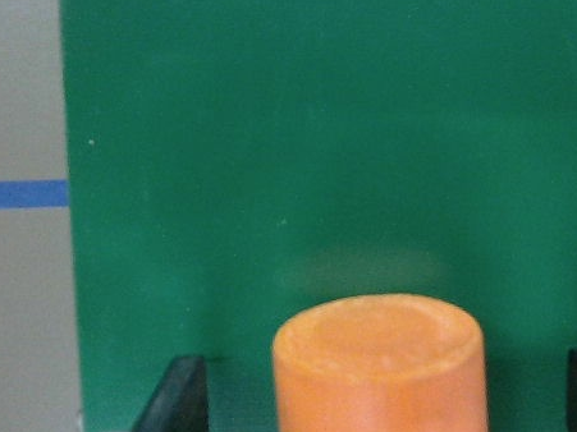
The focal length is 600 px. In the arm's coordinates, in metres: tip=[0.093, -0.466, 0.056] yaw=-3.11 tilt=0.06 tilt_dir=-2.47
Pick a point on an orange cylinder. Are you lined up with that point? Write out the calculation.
Orange cylinder: pixel (380, 372)
Going straight down, the gripper lands at: (382, 366)
Gap right in the image ~ -0.005 m
Gap up in the image ~ 0.016 m
Image right, in the arm's axes = (cos(yaw), sin(yaw)) = (cos(-3.11), sin(-3.11)) = (-1.000, -0.032)
Image up, in the arm's axes = (-sin(yaw), cos(yaw)) = (0.032, -1.000)
Move = gap right * image right + gap up * image up = -0.005 * (-1.000, -0.032) + 0.016 * (0.032, -1.000) = (0.006, -0.016) m
Target = tip + move = (0.093, -0.466) + (0.006, -0.016) = (0.099, -0.482) m
Length of the move = sqrt(0.006**2 + (-0.016)**2) = 0.017 m
Lined up (within 0.02 m)? 0.017 < 0.02, so yes
